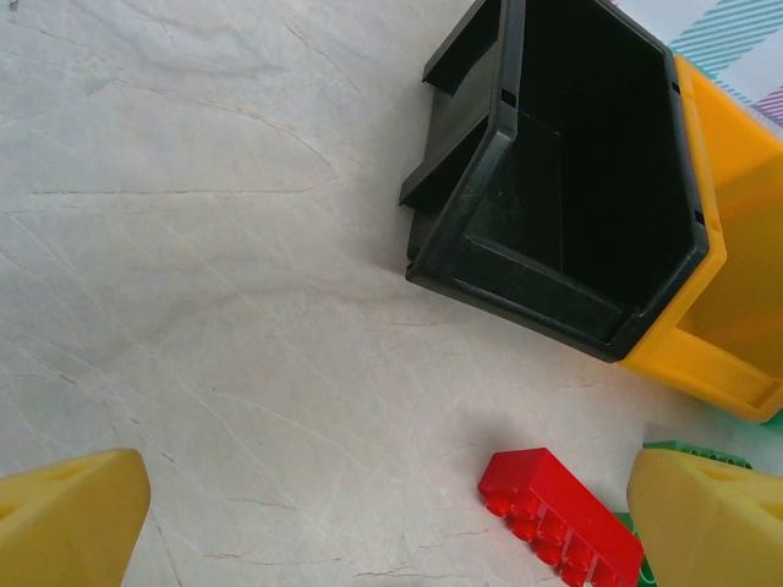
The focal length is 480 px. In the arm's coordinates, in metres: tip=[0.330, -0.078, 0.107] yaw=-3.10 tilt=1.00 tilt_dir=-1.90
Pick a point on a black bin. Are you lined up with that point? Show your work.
Black bin: at (575, 184)
Spot straight below the gripper: (259, 498)
Gap right in the picture ≈ 0.170 m
Gap up in the picture ≈ 0.180 m
Picture right, in the arm's axes = (cos(yaw), sin(yaw)) = (cos(-3.10), sin(-3.10)) = (-0.999, -0.042)
Picture up, in the arm's axes = (-sin(yaw), cos(yaw)) = (0.042, -0.999)
Move = gap right × picture right + gap up × picture up = 0.170 × (-0.999, -0.042) + 0.180 × (0.042, -0.999) = (-0.162, -0.187) m
Target = tip + move = (0.330, -0.078) + (-0.162, -0.187) = (0.168, -0.265) m
Length of the move = √((-0.162)² + (-0.187)²) = 0.247 m
Lined up (within 0.02 m)? 0.247 ≥ 0.02, so no
